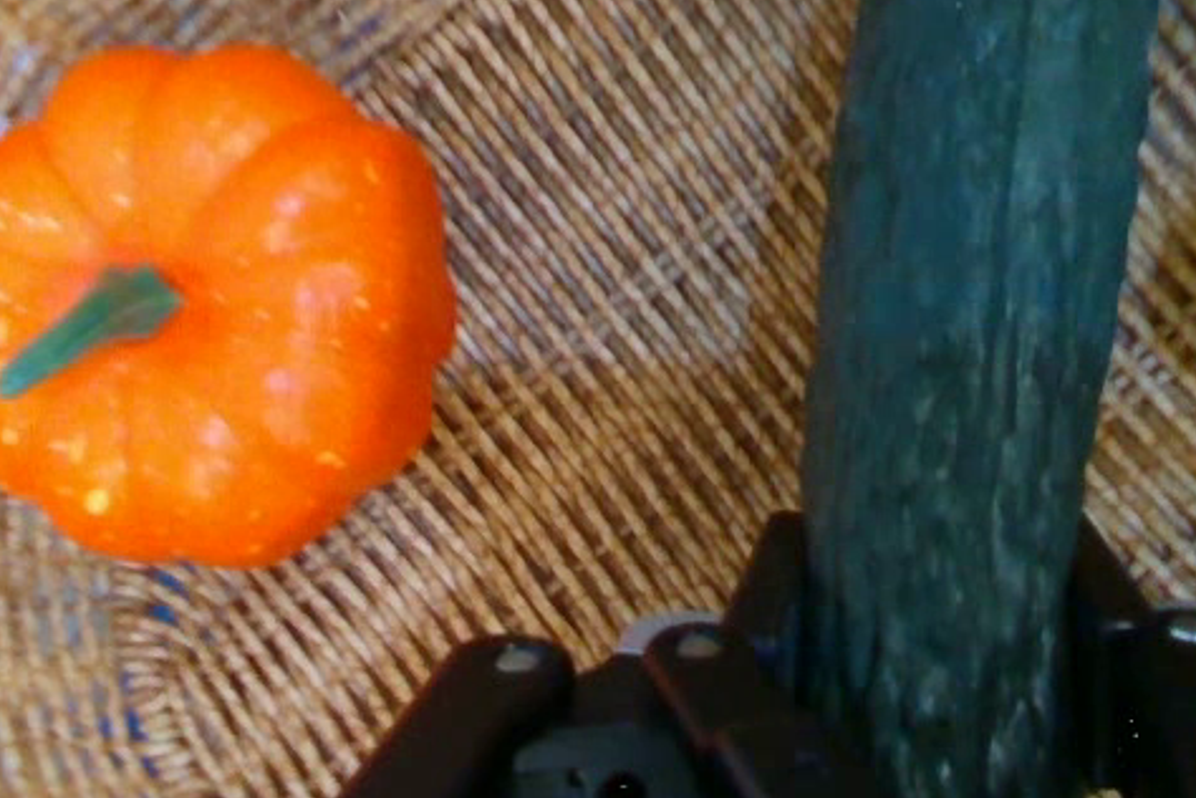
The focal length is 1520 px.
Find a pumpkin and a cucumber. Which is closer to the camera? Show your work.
Pumpkin: at (200, 301), depth ≈ 22.1 cm
Cucumber: at (987, 296), depth ≈ 14.9 cm
Comparison: 14.9 < 22.1
Closer to the camera: cucumber
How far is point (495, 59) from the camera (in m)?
0.267
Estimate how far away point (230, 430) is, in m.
0.220
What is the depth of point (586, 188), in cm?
26.5
